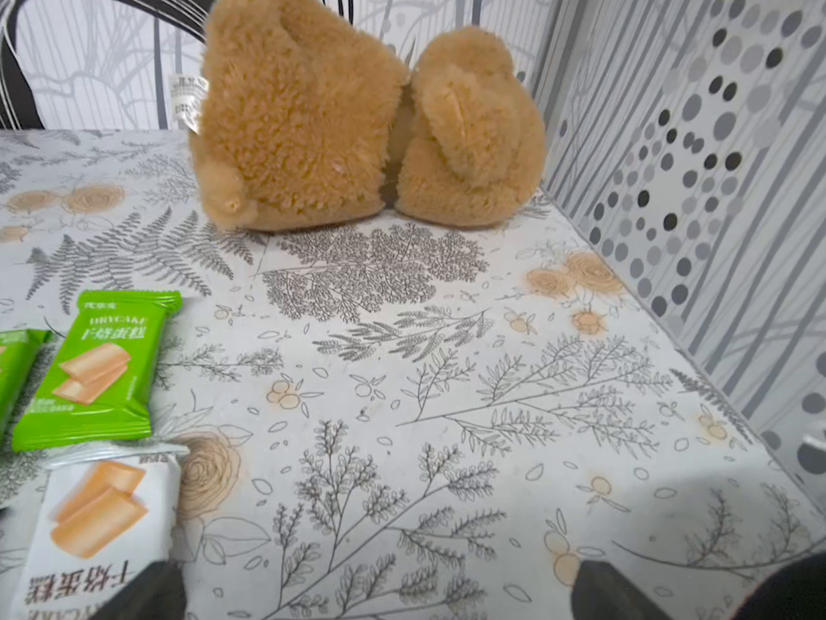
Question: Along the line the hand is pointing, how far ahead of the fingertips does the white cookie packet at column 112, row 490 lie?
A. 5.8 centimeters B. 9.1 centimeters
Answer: A.

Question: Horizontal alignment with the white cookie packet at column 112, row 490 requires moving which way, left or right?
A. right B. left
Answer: B.

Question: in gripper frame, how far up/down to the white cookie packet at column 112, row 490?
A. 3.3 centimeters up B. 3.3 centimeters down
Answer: B.

